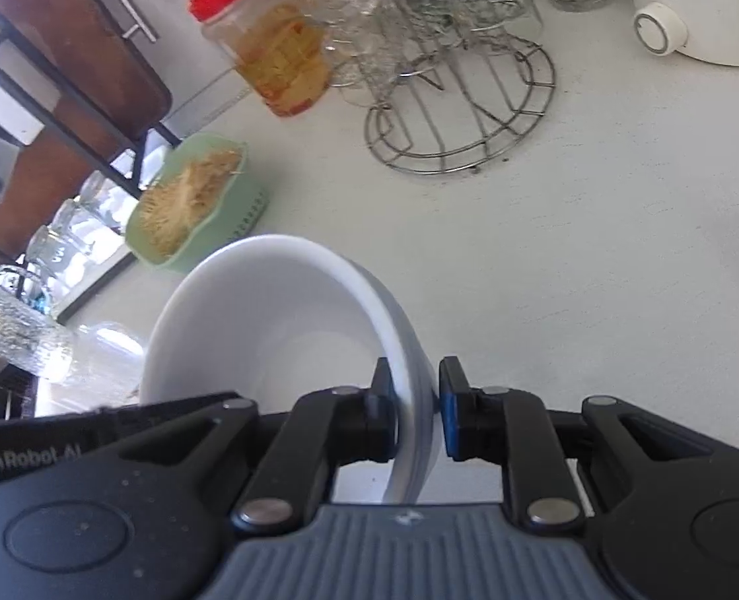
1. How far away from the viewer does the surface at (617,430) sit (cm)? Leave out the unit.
7.8
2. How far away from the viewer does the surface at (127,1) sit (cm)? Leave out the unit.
38.9
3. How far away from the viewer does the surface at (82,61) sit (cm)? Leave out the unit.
41.5
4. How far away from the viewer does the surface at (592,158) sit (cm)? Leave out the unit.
29.4
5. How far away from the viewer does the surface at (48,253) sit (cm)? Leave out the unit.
55.6
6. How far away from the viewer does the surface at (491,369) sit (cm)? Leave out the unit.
27.2
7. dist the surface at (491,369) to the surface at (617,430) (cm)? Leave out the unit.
19.6
